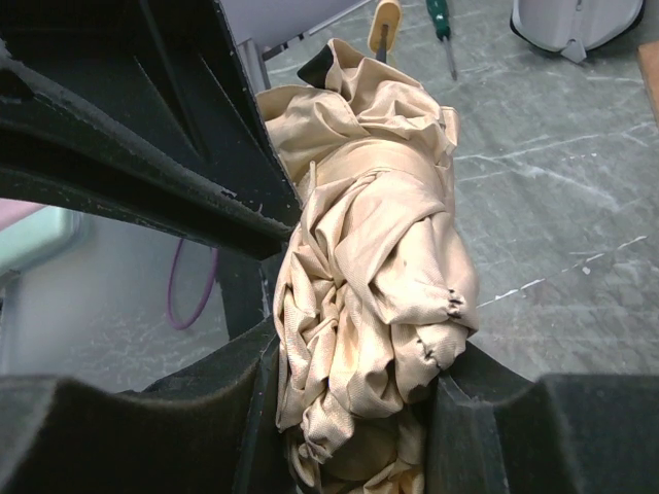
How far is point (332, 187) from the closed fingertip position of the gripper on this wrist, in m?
0.044

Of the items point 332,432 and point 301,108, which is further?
point 301,108

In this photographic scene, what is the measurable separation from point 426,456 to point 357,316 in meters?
0.032

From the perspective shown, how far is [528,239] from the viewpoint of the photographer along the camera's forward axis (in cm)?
42.7

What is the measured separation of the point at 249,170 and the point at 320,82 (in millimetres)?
55

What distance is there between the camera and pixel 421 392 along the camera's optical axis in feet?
0.283

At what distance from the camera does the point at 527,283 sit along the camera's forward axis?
410 mm

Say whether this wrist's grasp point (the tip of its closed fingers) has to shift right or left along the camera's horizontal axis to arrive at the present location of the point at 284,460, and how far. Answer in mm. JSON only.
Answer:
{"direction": "left", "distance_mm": 21}

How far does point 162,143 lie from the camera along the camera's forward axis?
12.6 cm

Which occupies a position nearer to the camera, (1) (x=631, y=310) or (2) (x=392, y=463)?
(2) (x=392, y=463)

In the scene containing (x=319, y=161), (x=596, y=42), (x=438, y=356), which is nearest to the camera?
(x=438, y=356)

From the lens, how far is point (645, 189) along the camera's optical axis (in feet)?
1.297

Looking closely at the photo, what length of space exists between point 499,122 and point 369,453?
47.9cm

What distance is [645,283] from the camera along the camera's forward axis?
365 mm

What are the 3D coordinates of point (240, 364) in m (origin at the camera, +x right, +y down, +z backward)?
(-0.016, 0.022, -0.086)

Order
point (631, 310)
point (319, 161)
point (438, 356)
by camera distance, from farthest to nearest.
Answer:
point (631, 310) > point (319, 161) > point (438, 356)

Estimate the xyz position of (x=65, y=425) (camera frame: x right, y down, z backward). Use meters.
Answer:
(-0.022, 0.015, -0.039)

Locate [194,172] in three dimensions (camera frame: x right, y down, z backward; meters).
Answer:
(-0.037, -0.021, -0.128)

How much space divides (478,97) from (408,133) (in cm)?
43.4

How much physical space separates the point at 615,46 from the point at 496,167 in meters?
0.197

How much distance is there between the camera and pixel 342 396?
0.086m

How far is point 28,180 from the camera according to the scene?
0.424ft

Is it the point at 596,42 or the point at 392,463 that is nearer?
the point at 392,463

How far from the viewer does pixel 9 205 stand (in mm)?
751

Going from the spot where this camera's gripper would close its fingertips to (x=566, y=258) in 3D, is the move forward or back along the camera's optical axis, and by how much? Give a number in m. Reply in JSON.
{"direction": "forward", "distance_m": 0.255}

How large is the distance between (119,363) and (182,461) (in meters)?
0.600

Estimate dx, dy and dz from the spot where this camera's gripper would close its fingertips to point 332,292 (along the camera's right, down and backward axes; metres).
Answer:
(-0.010, -0.007, 0.045)
